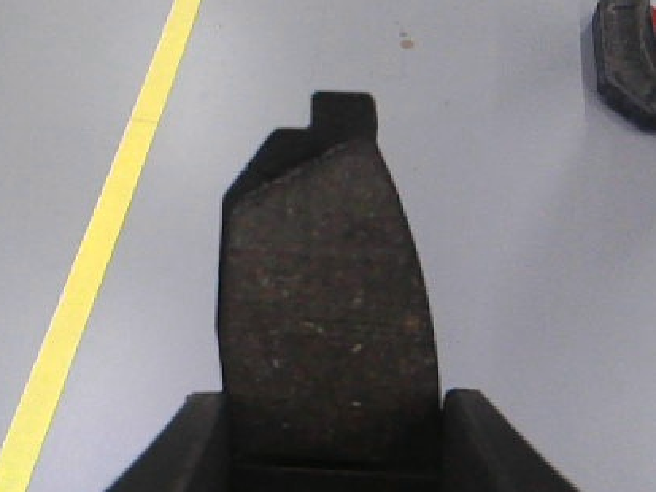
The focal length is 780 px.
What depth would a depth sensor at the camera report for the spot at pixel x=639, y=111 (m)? About 1.43 metres.
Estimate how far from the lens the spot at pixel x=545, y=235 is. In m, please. Estimated at 1.32 metres.
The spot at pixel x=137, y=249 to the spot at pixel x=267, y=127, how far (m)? Estimated: 0.33 metres.
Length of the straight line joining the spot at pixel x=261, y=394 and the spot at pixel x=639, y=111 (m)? ~1.45 metres
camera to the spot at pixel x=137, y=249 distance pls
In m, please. I'd say 1.30 metres.
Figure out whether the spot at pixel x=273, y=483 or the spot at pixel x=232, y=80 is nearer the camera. The spot at pixel x=273, y=483.
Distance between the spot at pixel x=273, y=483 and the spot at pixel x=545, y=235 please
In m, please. Looks like 1.26 metres.
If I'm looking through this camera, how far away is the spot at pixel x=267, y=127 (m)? About 1.44 metres.
